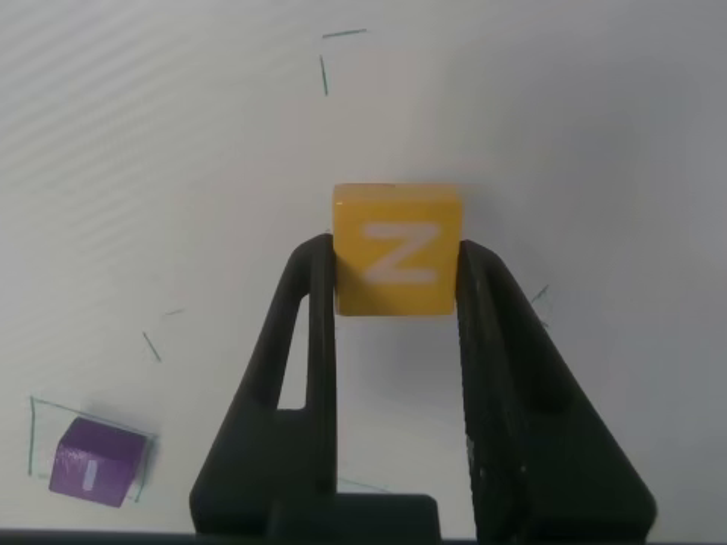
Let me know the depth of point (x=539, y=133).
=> 6.2 inches
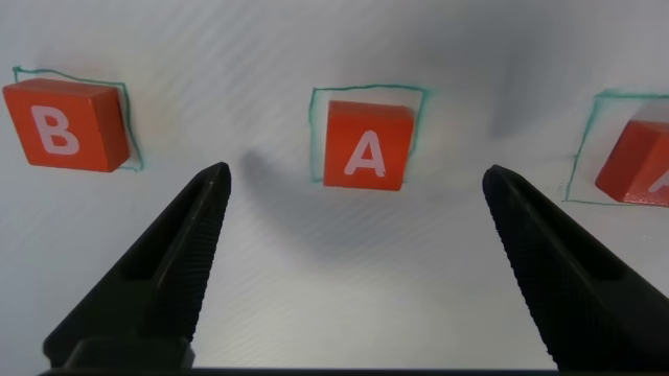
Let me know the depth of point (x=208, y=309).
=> 7.2 inches
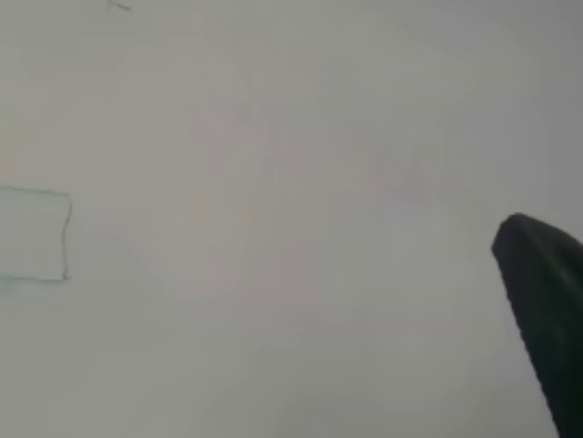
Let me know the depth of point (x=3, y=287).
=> 13.8 inches
